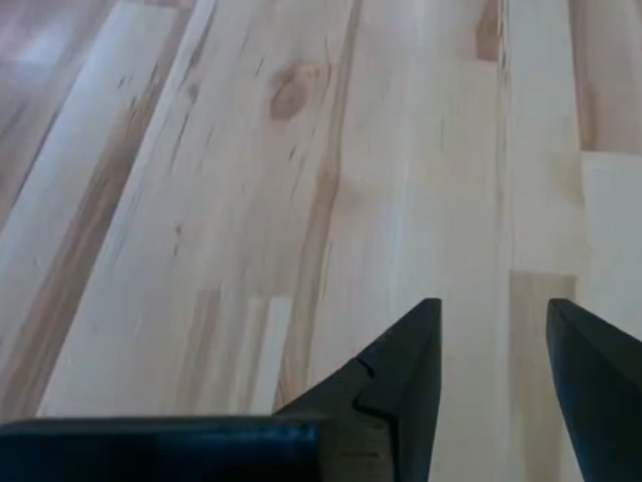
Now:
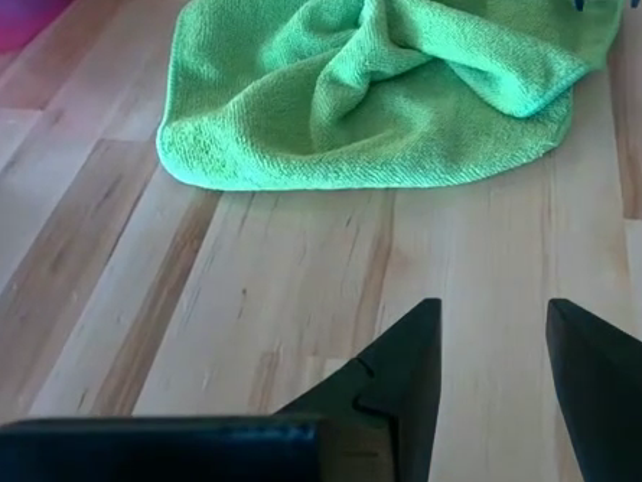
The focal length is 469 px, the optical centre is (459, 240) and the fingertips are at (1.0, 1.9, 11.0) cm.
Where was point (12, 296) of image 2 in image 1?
out of view
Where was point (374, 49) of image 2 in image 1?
out of view
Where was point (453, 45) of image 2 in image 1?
out of view
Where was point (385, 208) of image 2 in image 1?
[331, 139]
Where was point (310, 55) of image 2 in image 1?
out of view
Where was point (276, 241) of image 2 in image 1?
[211, 176]
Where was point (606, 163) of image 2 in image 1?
[563, 95]
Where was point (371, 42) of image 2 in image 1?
out of view
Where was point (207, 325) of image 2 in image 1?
[137, 266]
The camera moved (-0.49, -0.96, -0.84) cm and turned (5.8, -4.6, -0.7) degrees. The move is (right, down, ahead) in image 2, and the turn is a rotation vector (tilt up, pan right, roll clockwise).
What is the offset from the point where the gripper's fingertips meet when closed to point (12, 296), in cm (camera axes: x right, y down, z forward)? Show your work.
Same point in image 1: out of view, so can't triangulate
Depth ≈ 22.4 cm
Right of the camera ≈ -21.7 cm
Down from the camera ≈ 2.7 cm
From the fingertips = (right, down, depth) - fingertips = (-21.7, 2.7, 22.4) - (1.0, 1.9, 11.0) = (-22.7, 0.8, 11.4) cm
Between the fingers? no
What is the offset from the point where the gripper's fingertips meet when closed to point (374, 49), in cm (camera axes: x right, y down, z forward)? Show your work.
Same point in image 1: out of view, so can't triangulate
Depth ≈ 27.1 cm
Right of the camera = (x - centre x) × depth / focal length = (374 - 459) × 27.1 / 469 = -4.9 cm
Down from the camera = (y - centre y) × depth / focal length = (49 - 240) × 27.1 / 469 = -11.0 cm
From the fingertips = (right, down, depth) - fingertips = (-4.9, -11.0, 27.1) - (1.0, 1.9, 11.0) = (-5.9, -12.9, 16.1) cm
Between the fingers? no
